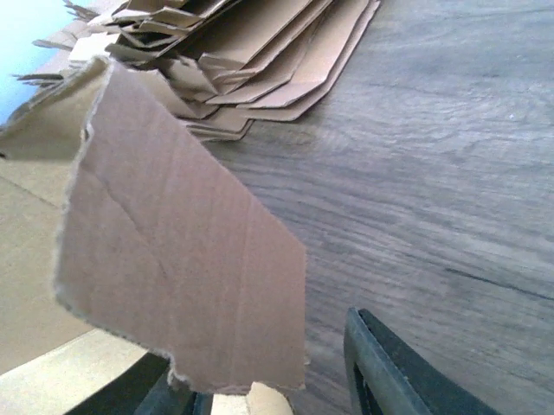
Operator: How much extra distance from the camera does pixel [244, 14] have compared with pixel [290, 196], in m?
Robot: Approximately 0.140 m.
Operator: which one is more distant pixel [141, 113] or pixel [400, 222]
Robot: Pixel [400, 222].
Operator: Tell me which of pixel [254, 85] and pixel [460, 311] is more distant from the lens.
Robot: Pixel [254, 85].
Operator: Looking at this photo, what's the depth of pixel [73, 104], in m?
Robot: Approximately 0.067 m.
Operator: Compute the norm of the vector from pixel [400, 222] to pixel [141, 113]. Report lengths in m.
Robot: Approximately 0.176 m.
